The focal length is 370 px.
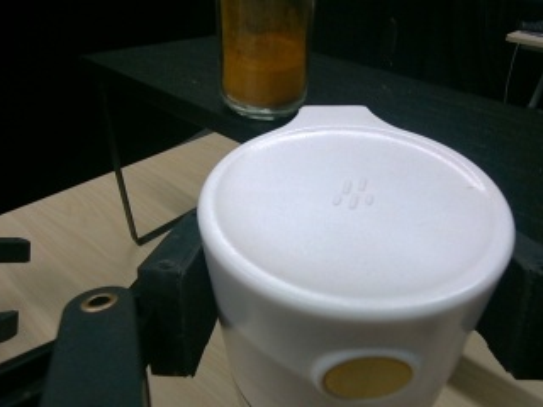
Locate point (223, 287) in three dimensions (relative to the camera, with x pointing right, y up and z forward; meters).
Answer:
(-0.009, -0.016, 0.071)

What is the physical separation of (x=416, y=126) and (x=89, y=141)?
1278mm

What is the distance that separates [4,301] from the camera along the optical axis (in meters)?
0.404

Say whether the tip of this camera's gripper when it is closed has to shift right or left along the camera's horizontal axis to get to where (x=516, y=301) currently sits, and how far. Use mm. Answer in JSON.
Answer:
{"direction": "right", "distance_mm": 31}

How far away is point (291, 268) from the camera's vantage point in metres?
0.062

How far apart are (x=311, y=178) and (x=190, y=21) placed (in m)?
1.552

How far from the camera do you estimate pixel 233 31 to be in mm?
208

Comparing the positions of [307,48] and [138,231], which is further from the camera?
[138,231]

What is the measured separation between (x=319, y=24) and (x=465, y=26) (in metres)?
0.801

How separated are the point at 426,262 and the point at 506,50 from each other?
221.9 cm

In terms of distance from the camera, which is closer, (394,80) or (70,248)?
(394,80)

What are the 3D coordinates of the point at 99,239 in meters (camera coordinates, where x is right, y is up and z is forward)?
(-0.216, -0.046, 0.484)

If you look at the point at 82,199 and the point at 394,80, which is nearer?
the point at 394,80

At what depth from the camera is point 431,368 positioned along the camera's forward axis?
0.217ft

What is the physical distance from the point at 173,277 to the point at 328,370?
0.033 m

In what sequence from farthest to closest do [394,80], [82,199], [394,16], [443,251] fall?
[394,16], [82,199], [394,80], [443,251]

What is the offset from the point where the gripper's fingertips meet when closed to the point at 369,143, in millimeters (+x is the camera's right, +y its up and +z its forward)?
(5, 24, -20)

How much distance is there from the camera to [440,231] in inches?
2.67

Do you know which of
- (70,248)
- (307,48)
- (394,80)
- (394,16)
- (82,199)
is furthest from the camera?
(394,16)

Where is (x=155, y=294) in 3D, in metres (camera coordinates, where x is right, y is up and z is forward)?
(-0.022, -0.018, 0.074)

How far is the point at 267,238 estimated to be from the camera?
0.224 ft

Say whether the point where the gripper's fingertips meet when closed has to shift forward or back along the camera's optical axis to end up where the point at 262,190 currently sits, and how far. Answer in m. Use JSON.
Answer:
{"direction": "back", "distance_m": 0.032}

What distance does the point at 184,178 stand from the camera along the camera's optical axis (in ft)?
2.015

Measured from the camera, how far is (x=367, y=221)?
7.1 cm

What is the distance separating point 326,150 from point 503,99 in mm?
2241

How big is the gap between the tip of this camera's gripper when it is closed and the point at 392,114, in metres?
0.201

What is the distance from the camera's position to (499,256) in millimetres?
62
